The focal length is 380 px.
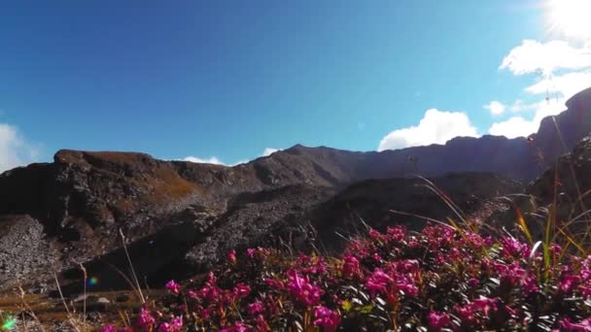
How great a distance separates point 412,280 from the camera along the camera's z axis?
10.9 feet

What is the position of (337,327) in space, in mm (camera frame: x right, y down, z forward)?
(325, 1244, 2916)

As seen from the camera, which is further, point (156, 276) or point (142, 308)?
point (156, 276)

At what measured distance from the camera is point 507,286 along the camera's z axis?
9.55 feet

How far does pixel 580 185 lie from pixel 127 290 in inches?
2202

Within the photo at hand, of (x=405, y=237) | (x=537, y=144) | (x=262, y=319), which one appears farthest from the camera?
(x=405, y=237)

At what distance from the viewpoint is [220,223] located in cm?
6938

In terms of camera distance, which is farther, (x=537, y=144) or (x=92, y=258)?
(x=92, y=258)

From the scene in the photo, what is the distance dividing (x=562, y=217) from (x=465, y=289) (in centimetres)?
1107

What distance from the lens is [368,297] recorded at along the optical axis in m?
3.30

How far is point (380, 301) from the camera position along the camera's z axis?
9.53ft

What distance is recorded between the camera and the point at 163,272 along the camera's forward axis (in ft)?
187

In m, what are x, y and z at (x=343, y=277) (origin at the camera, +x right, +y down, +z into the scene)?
(0.52, 1.21, 4.12)

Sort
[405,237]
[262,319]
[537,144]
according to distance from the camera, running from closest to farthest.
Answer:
1. [262,319]
2. [537,144]
3. [405,237]

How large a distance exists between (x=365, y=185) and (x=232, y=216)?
25460 mm

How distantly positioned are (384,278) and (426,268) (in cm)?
232

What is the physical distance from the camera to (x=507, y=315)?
8.39 ft

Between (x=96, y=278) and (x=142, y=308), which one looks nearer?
(x=142, y=308)

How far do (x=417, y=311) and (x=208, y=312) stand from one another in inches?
74.9

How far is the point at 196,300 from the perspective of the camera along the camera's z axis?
14.1 ft

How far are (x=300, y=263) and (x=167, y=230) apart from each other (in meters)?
74.9

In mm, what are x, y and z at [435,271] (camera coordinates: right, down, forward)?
(1767, 1327, 4773)

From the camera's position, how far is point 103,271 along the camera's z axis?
221 feet
